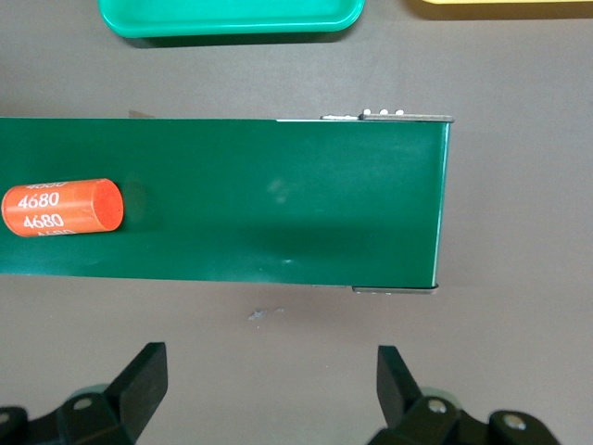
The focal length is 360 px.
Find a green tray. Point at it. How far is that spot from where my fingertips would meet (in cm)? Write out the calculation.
Where the fingertips would meet: pixel (275, 354), depth ≈ 16.4 cm
Green tray: pixel (131, 18), depth ≈ 35.7 cm
Ahead = object depth − fingertip depth = 35.7 − 16.4 = 19.3 cm
Right of the fingertips ≈ -15.8 cm
Down from the fingertips ≈ -26.7 cm
Straight-line distance = √(ahead² + right² + down²) = √(19.3² + (-15.8)² + (-26.7)²) = 36.5 cm
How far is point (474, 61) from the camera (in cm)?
35.7
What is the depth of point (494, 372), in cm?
42.2
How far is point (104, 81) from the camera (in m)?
0.380
